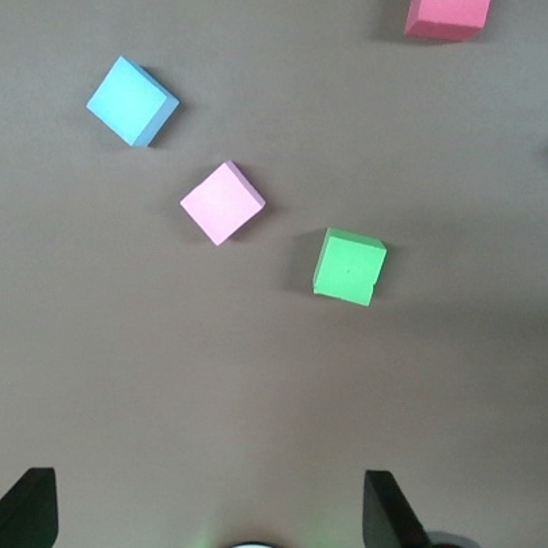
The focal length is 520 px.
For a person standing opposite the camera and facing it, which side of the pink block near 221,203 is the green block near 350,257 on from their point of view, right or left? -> left
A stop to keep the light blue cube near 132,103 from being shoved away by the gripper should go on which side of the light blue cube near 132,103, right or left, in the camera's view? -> left
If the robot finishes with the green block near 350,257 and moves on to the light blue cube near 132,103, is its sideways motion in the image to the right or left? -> left
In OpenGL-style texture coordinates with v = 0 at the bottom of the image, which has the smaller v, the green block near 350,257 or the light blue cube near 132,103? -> the green block
